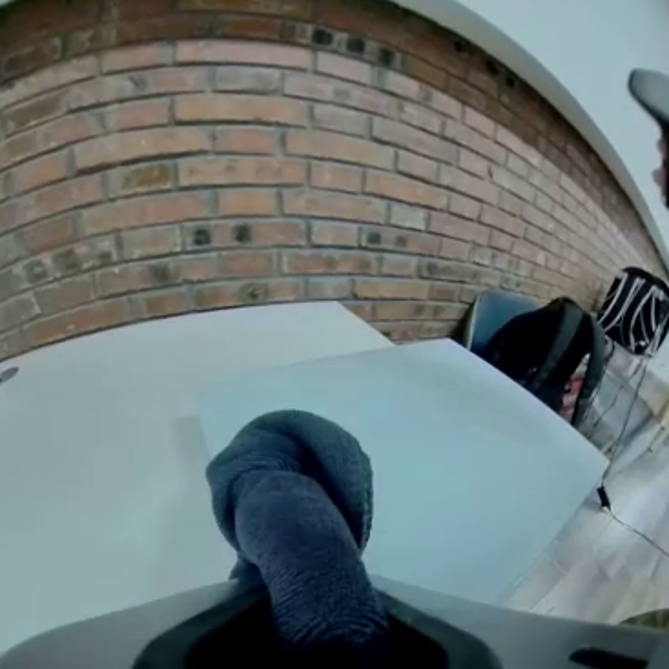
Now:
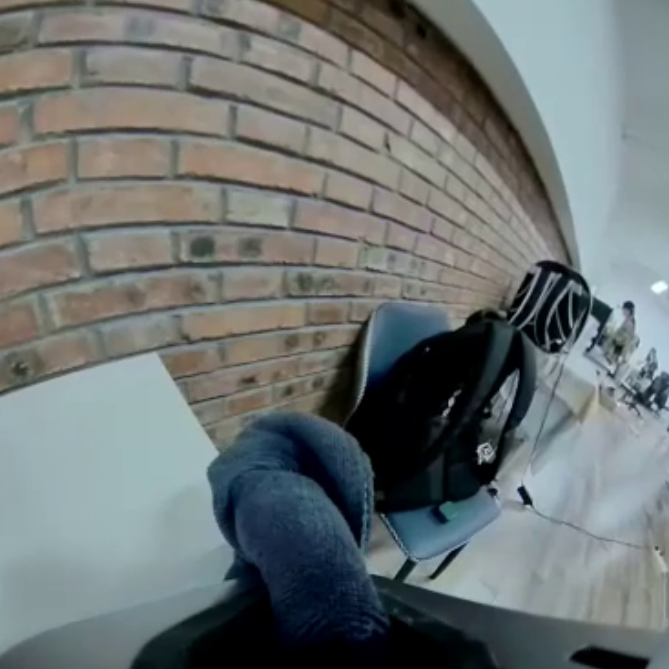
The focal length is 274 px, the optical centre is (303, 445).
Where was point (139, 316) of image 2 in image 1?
[332, 276]
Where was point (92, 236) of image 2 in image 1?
[314, 222]
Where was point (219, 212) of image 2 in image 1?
[385, 218]
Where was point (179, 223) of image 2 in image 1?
[363, 222]
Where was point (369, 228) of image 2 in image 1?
[477, 233]
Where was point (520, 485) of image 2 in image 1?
[600, 486]
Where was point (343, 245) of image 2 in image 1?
[459, 244]
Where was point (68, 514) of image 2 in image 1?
[318, 354]
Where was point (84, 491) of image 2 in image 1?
[325, 347]
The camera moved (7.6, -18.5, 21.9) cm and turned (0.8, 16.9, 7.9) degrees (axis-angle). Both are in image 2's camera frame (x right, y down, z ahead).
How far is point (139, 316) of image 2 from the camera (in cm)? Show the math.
In image 1: (332, 276)
Lens distortion: too large to triangulate
Depth by eye ≈ 33.0 cm
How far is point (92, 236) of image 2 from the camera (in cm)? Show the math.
In image 1: (314, 222)
Lens distortion: too large to triangulate
Depth by eye ≈ 23.0 cm
